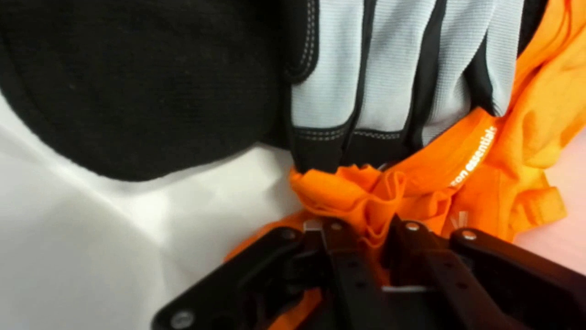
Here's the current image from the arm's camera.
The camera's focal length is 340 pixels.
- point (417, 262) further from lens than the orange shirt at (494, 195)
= nope
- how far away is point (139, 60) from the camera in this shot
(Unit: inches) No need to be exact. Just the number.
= 5
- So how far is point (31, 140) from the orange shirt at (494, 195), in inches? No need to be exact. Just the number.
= 8
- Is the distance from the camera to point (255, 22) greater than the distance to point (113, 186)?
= nope
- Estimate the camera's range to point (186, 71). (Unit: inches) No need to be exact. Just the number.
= 5
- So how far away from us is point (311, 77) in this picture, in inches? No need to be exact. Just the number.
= 5
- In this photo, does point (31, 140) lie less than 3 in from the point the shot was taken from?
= nope
